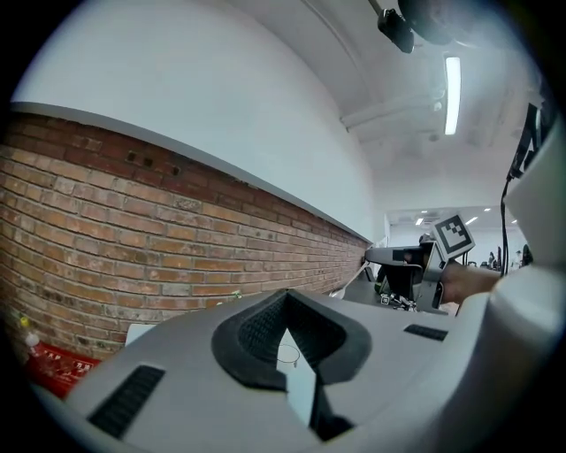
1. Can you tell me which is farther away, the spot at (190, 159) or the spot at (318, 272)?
the spot at (318, 272)
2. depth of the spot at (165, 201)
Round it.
40 centimetres
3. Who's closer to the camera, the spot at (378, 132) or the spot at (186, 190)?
the spot at (186, 190)
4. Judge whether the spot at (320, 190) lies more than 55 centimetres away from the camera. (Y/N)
Y
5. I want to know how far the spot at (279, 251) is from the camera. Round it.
80 centimetres
